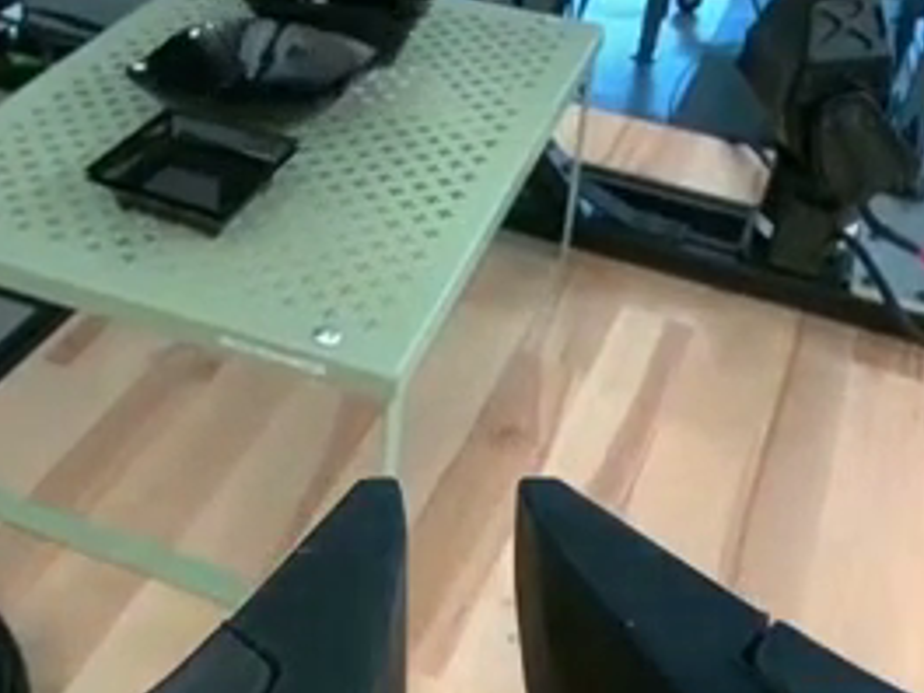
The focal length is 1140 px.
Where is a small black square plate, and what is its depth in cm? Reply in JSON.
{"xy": [190, 166], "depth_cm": 45.0}
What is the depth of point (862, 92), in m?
0.587
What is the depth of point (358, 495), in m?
0.100
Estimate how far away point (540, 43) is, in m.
0.588
